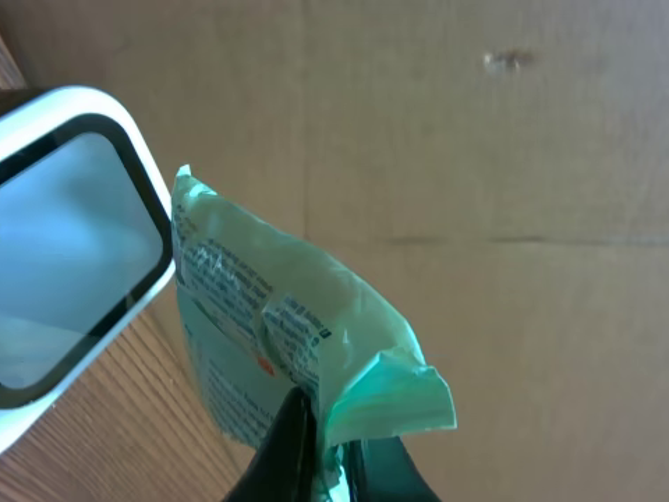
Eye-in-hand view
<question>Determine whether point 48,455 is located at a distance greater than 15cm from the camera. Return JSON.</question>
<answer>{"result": true}</answer>
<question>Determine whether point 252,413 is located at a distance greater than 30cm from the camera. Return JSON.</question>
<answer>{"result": false}</answer>
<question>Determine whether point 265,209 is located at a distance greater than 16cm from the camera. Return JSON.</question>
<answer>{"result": true}</answer>
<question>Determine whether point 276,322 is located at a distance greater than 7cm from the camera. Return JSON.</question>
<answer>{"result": true}</answer>
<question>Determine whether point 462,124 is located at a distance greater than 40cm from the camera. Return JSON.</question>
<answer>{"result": false}</answer>
